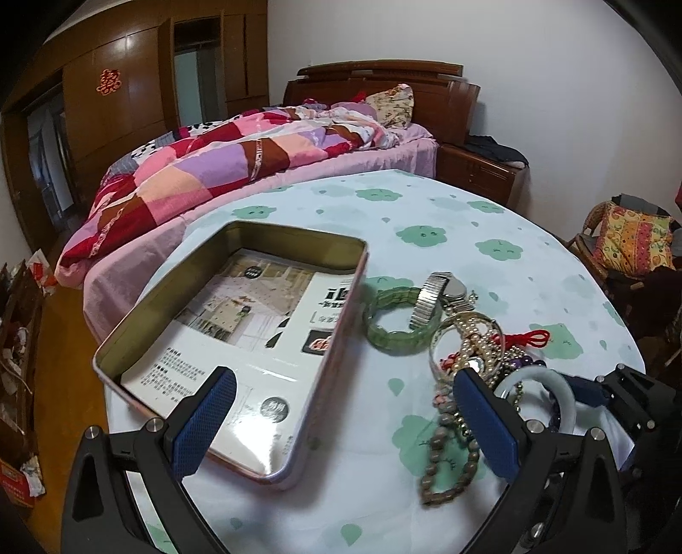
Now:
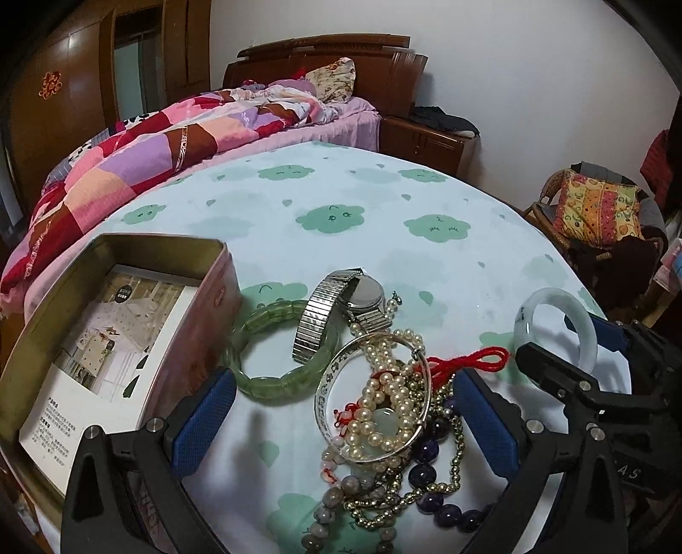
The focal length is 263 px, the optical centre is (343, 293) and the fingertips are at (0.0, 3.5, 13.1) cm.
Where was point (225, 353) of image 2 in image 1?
[366, 317]
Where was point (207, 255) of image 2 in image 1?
[334, 250]
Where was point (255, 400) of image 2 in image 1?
[383, 351]
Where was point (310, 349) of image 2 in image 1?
[424, 319]
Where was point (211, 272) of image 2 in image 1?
[361, 262]
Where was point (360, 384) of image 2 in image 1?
[455, 345]
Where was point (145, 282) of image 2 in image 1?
[275, 265]
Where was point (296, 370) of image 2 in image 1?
[419, 329]
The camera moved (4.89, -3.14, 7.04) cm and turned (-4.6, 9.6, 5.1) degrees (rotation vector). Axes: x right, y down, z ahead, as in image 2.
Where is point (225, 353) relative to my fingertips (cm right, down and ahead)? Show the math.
In image 1: (366, 317)
Lens distortion: too large to triangulate
Depth ≈ 13.2 cm
Right of the camera ≈ -6.5 cm
Down from the camera ≈ 3.3 cm
Offset = (right, down, depth) − fingertips = (-6.5, 3.3, 13.2) − (0.0, 3.5, 13.1) = (-6.5, -0.2, 0.1) cm
Between the fingers? no
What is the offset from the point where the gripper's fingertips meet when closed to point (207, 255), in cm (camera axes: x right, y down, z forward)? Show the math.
In image 1: (334, 250)
Lens distortion: too large to triangulate
Depth ≈ 16.0 cm
Right of the camera ≈ -9.2 cm
Down from the camera ≈ -2.6 cm
Offset = (right, down, depth) − fingertips = (-9.2, -2.6, 16.0) − (0.0, 3.5, 13.1) = (-9.2, -6.1, 2.9) cm
Between the fingers? no
